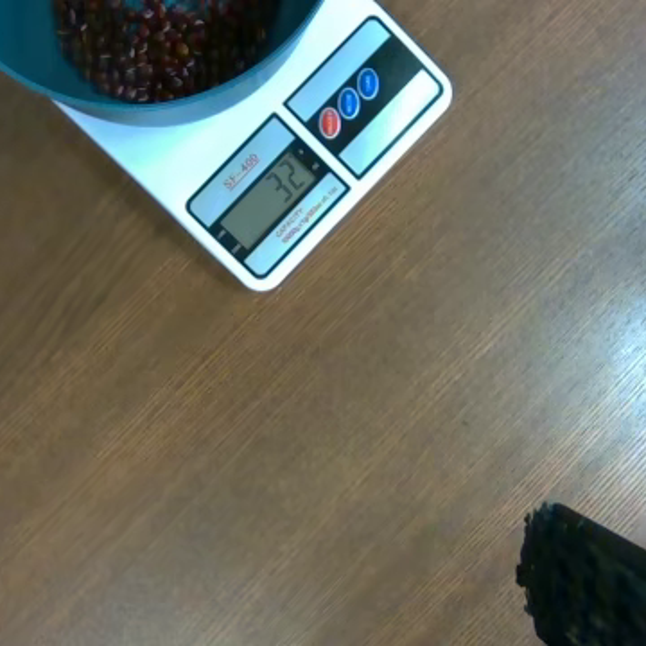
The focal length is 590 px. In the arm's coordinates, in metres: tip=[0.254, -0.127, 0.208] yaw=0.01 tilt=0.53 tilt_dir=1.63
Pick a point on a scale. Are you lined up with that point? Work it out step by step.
Scale: pixel (259, 173)
Spot straight below the gripper: (273, 418)
Offset right in the picture ~ -0.008 m
Offset up in the picture ~ 0.127 m
Picture right, in the arm's axes = (cos(yaw), sin(yaw)) = (cos(0.01), sin(0.01)) = (1.000, 0.010)
Picture up, in the arm's axes = (-sin(yaw), cos(yaw)) = (-0.010, 1.000)
Move = offset right * picture right + offset up * picture up = -0.008 * (1.000, 0.010) + 0.127 * (-0.010, 1.000) = (-0.009, 0.127) m
Goal = tip + move = (0.254, -0.127) + (-0.009, 0.127) = (0.245, 0.000) m
Length of the move = sqrt((-0.009)**2 + 0.127**2) = 0.127 m
Lined up (within 0.02 m)? 0.127 >= 0.02, so no
